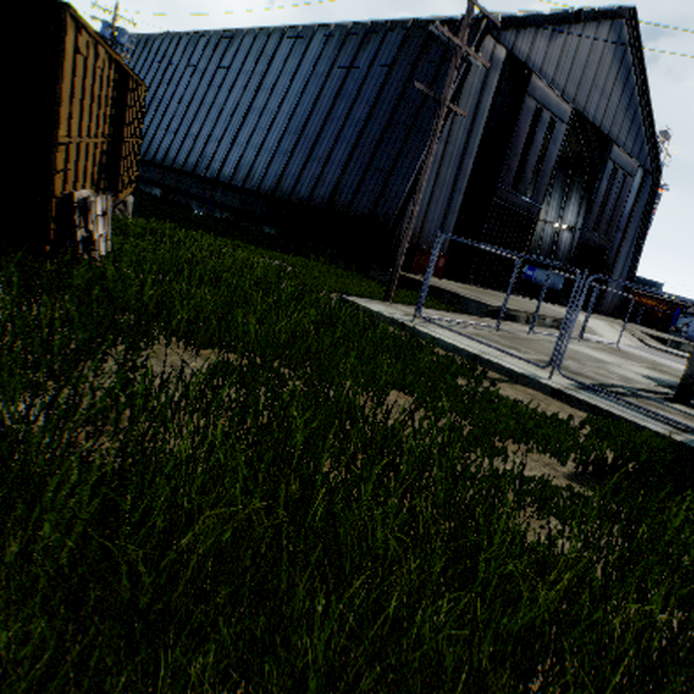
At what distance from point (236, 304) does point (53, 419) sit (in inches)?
206

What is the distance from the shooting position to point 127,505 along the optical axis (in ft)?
8.24

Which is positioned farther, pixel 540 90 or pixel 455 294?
pixel 540 90

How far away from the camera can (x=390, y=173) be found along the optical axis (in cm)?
2373

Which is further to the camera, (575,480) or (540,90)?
(540,90)

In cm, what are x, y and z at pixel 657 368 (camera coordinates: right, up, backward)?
(1091, -73, -1857)

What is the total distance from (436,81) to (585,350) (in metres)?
13.3

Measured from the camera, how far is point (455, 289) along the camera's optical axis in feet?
71.5

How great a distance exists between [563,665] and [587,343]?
65.3 ft

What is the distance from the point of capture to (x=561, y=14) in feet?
84.7

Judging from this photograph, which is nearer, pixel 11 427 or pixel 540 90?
pixel 11 427

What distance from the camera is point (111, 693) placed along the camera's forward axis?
210 centimetres

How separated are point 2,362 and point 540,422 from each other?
19.2 feet

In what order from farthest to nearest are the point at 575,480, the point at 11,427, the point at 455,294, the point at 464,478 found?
1. the point at 455,294
2. the point at 575,480
3. the point at 464,478
4. the point at 11,427

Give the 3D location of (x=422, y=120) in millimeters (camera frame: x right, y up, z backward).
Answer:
(3264, 9559, -23312)

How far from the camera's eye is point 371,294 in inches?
641

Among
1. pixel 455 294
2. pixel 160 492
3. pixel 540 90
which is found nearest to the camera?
pixel 160 492

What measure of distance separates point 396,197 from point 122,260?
616 inches

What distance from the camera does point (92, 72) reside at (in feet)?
32.4

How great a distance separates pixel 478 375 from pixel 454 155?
1729 cm

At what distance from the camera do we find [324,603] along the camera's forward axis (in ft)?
8.07

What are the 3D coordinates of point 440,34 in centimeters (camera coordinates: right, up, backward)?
(244, 806, -1417)

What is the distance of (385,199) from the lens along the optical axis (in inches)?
926
